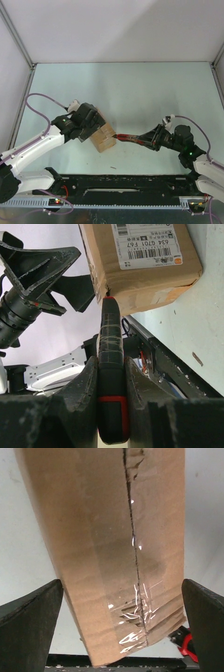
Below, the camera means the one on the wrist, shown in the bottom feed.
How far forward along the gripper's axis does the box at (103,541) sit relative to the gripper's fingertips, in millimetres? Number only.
16
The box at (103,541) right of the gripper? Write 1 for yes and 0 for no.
0
